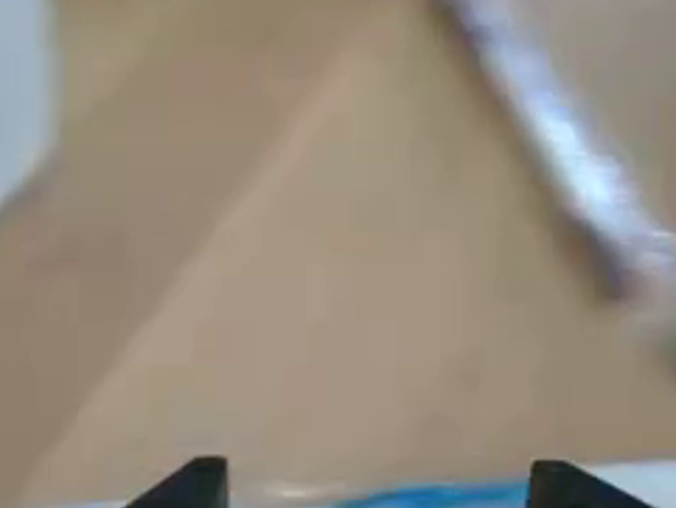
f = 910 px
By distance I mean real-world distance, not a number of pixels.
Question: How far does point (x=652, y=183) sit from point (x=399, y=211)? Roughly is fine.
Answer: Somewhere around 3in.

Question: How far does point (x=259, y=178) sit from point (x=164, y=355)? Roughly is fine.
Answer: Somewhere around 2in.

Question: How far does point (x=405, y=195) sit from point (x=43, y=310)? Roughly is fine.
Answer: Somewhere around 4in.

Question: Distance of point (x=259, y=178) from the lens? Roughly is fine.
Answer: Its depth is about 10in.

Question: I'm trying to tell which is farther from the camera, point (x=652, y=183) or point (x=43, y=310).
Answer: Farther: point (x=652, y=183)

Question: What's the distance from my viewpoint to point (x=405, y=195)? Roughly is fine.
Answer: The depth is 10in.

